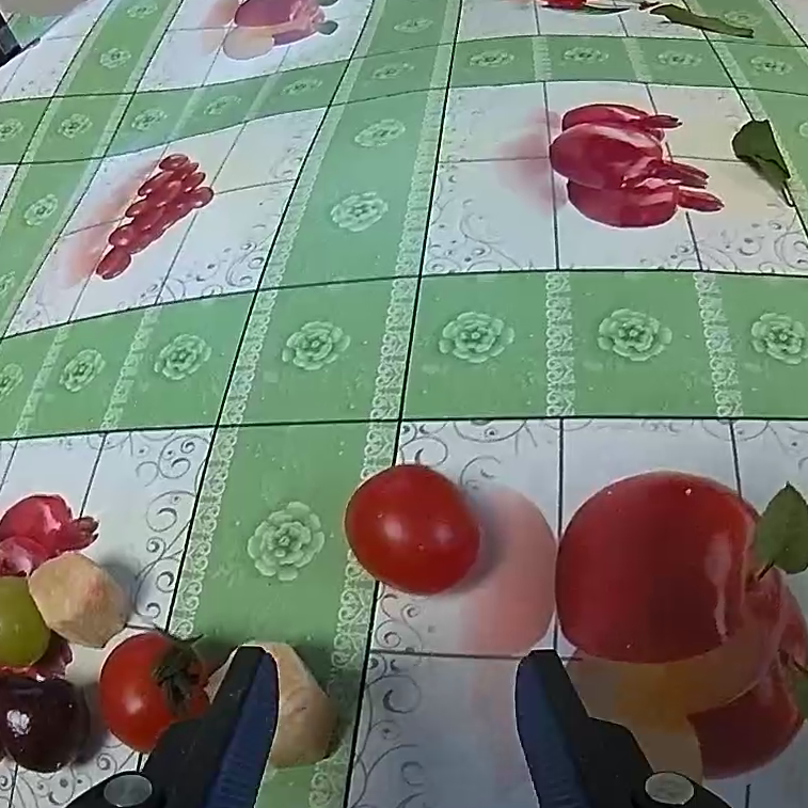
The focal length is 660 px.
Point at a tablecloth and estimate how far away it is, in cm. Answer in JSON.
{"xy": [482, 337], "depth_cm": 19.7}
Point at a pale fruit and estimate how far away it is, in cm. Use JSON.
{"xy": [301, 700], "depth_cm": 14.2}
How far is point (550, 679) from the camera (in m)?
0.108
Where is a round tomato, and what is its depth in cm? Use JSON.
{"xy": [413, 527], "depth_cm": 14.9}
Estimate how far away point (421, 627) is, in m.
0.163
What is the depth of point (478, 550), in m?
0.168
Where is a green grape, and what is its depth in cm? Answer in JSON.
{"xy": [13, 620], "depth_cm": 16.9}
